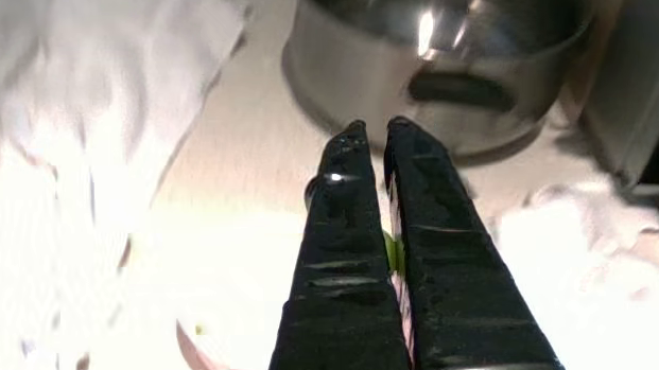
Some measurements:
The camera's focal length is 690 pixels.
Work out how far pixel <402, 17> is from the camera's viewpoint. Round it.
Roughly 62 cm
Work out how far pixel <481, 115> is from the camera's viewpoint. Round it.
Roughly 48 cm
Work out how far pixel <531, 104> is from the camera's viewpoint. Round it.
Roughly 49 cm
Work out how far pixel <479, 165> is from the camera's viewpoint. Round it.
Roughly 54 cm
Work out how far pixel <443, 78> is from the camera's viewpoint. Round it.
Roughly 46 cm
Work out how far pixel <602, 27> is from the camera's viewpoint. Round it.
Roughly 51 cm
